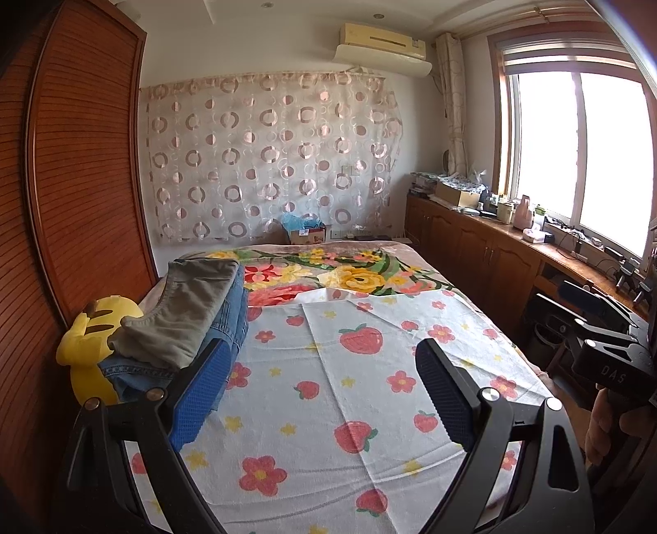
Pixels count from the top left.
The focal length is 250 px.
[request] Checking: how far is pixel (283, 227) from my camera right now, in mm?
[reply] 2024 mm
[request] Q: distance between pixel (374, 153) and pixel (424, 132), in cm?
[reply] 55.6 cm
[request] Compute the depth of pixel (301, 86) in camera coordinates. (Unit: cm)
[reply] 158.0 cm
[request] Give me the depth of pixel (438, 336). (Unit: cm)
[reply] 41.8 cm
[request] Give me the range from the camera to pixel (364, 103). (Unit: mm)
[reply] 1711 mm
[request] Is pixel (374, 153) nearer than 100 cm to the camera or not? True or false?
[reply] false
